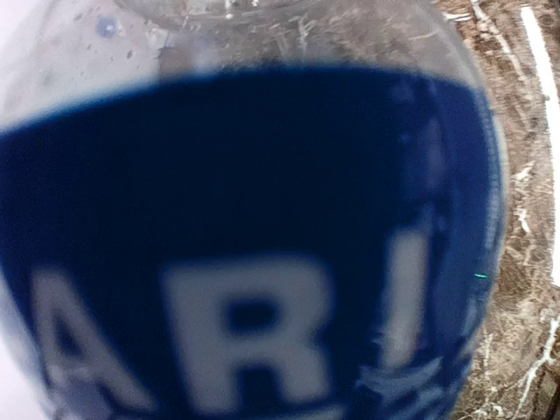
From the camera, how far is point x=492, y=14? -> Maybe 22.1 cm.
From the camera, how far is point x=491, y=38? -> Maybe 22.9 cm.
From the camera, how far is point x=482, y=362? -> Maybe 27.2 cm.
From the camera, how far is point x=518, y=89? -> Maybe 22.3 cm.
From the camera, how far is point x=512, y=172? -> Maybe 24.3 cm.
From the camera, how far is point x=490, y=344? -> Maybe 26.6 cm.
